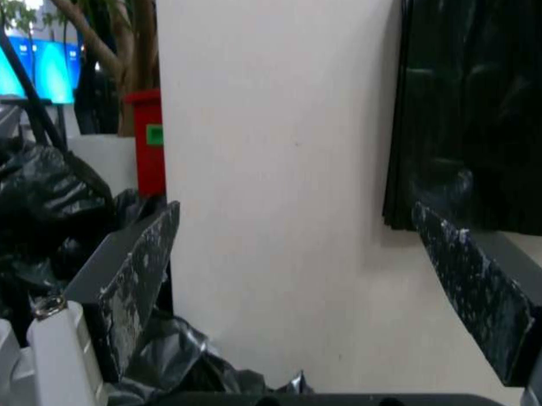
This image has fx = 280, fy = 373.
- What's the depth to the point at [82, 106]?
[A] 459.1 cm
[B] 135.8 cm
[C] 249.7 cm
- [B] 135.8 cm
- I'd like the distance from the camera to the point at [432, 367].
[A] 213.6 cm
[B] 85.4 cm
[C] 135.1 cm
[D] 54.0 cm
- [D] 54.0 cm
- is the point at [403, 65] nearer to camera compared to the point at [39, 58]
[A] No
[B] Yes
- [B] Yes
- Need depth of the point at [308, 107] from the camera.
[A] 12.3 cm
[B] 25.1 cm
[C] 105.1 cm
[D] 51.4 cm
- [D] 51.4 cm
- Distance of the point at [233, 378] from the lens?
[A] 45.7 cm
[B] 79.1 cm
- [A] 45.7 cm
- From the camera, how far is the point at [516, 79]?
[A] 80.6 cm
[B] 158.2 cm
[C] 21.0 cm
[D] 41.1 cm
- [D] 41.1 cm
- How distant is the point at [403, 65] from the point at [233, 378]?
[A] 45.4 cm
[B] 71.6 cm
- [A] 45.4 cm
